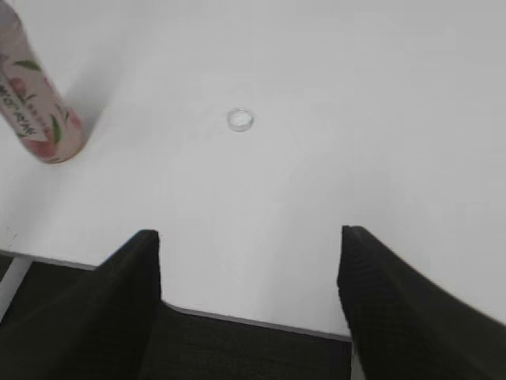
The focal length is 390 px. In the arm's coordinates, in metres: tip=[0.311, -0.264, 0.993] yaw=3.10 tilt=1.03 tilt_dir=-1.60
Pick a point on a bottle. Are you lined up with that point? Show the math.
Bottle: at (46, 126)
Where the gripper would land if lowered vertically: (253, 371)
Gap right in the image ≈ -0.205 m
Gap up in the image ≈ 0.222 m
Image right, in the arm's axes = (cos(yaw), sin(yaw)) = (cos(3.10), sin(3.10)) = (-0.999, 0.042)
Image up, in the arm's axes = (-sin(yaw), cos(yaw)) = (-0.042, -0.999)
Move = gap right · image right + gap up · image up = -0.205 · (-0.999, 0.042) + 0.222 · (-0.042, -0.999) = (0.195, -0.230) m
New position = tip + move = (0.311, -0.264) + (0.195, -0.230) = (0.506, -0.494) m
Distance to move = √(0.195² + (-0.230)²) = 0.302 m
Lined up (within 0.02 m)? 0.302 ≥ 0.02, so no
